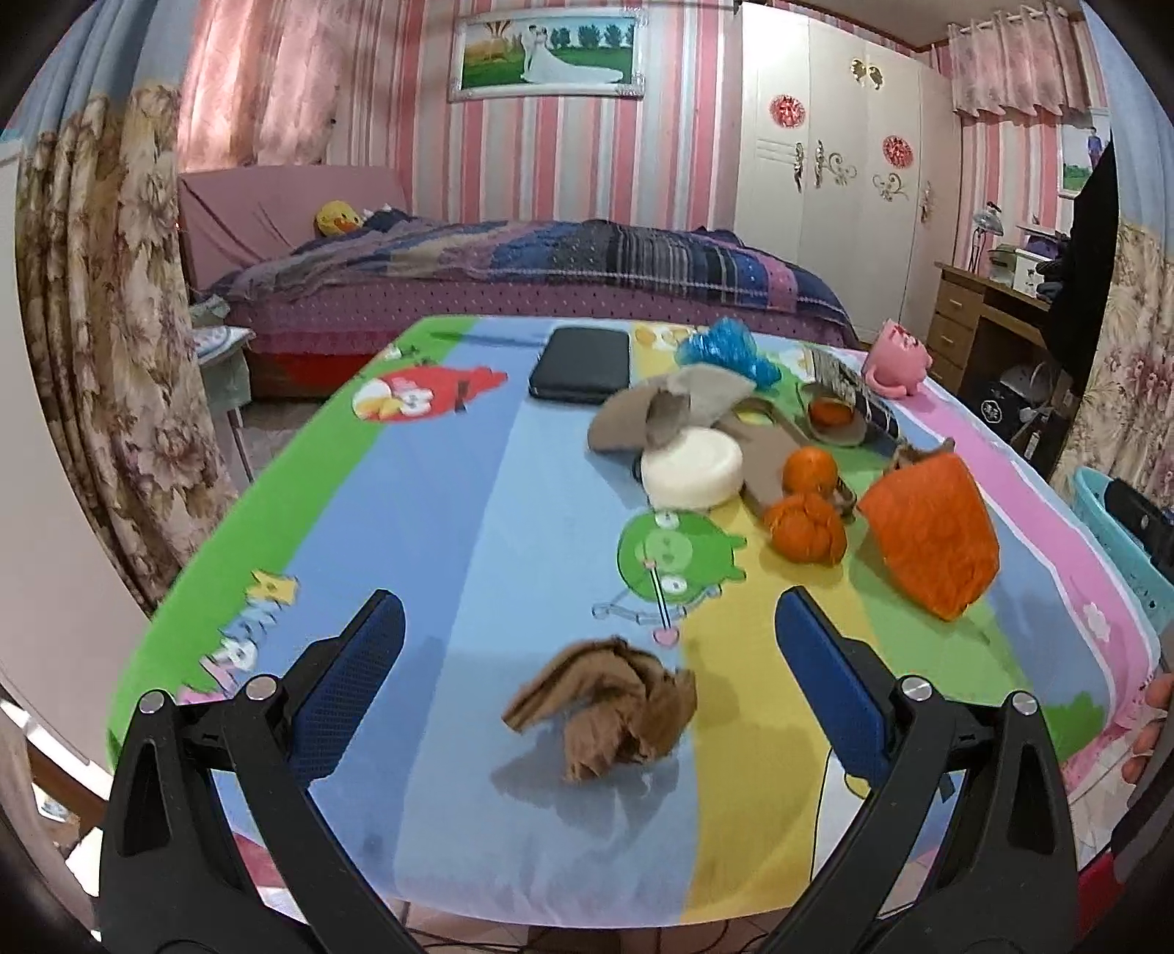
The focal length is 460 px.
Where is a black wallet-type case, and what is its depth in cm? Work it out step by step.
Pixel: (585, 365)
Edges: (538, 361), (628, 369)
Size in pixels = sqrt((628 - 538)^2 + (369 - 361)^2) = 90 px
Actual size ≈ 7.8 cm
Depth = focal length * actual size / size in pixels = 460 * 7.8 / 90 = 39.9 cm
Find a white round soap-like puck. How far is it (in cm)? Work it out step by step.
Pixel: (695, 472)
Edges: (640, 468), (742, 468)
Size in pixels = 742 - 640 = 102 px
Actual size ≈ 5.8 cm
Depth = focal length * actual size / size in pixels = 460 * 5.8 / 102 = 26.2 cm
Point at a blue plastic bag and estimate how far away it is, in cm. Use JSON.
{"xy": [727, 346], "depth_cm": 37.5}
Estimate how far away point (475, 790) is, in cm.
11.7
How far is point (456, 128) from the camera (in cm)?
241.5
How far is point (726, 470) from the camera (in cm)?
24.4
